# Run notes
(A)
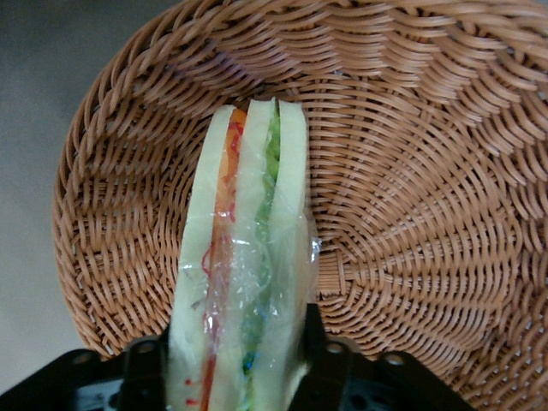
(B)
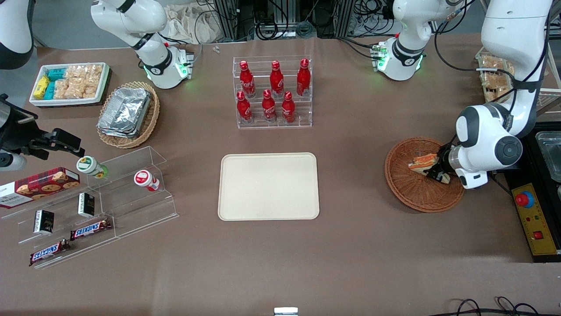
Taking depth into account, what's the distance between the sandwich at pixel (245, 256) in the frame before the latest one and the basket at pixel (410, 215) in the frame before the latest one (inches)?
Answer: 4.4 inches
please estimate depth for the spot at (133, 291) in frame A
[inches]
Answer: 8.5 inches
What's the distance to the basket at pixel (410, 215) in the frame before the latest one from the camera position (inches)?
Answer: 7.6 inches
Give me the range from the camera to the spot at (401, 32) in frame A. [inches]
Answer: 5.5 inches
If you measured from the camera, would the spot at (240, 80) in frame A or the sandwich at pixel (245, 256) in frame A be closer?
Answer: the sandwich at pixel (245, 256) in frame A
